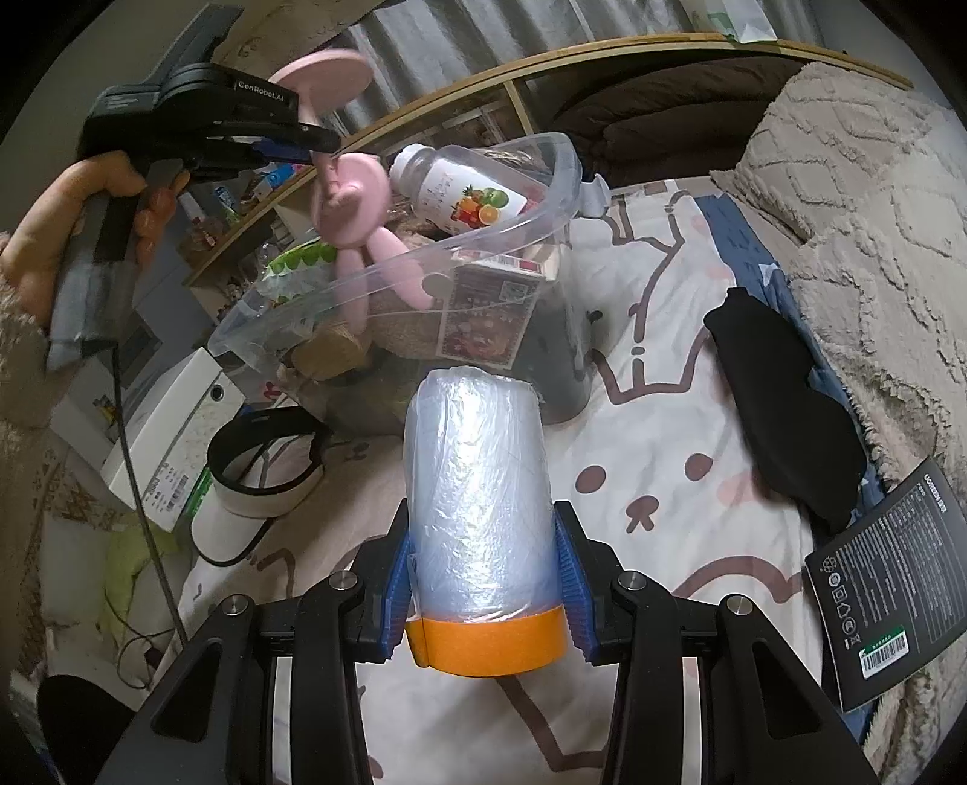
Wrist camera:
Which of the roll and the black pouch is at the front, depth-wise?

The roll is nearer the lens.

What's the actual width across the roll?

About 3.9 cm.

Please compute the straight-line distance between the roll @ (478, 490) and the cartoon-print bedsheet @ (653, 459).

Around 21.1 cm, point to point.

Report the depth value at the cartoon-print bedsheet.

Its depth is about 25.9 cm.

